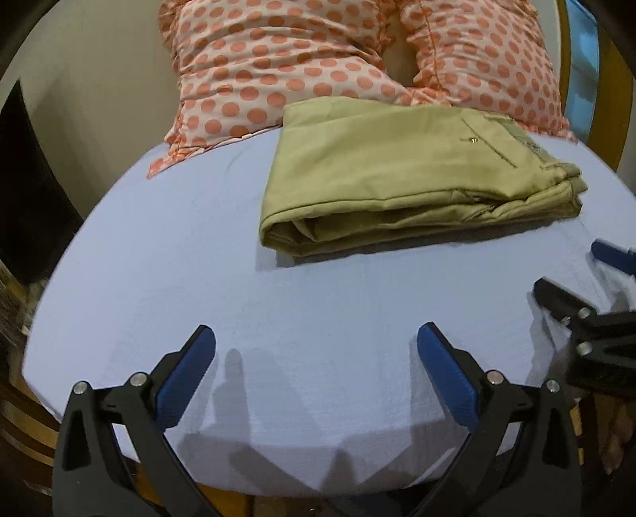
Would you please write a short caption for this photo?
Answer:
Folded green garment and polka-dot pillows
What's the depth to the light blue bed sheet at (199, 255) (centimetres)?
Answer:
17.8 centimeters.
The spot at pixel (299, 80) to the light blue bed sheet at (199, 255), how far (centimetres)?
Answer:
31.0 centimeters.
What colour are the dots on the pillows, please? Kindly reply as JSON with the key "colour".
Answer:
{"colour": "orange"}
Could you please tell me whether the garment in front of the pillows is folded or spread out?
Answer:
The garment is folded.
